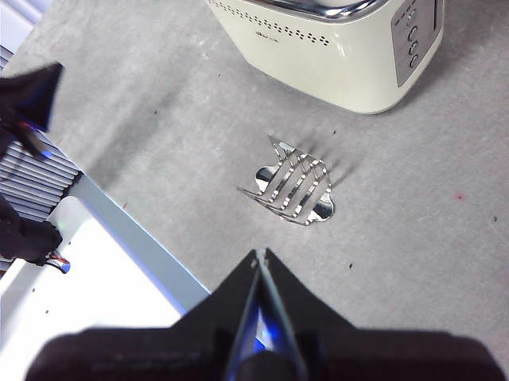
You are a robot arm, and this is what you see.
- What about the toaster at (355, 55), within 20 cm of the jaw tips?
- No.
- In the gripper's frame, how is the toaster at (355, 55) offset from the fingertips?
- 8.3 cm right, 6.8 cm up, 23.5 cm forward.
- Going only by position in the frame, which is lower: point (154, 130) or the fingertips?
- The fingertips.
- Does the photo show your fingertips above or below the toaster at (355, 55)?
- Below.
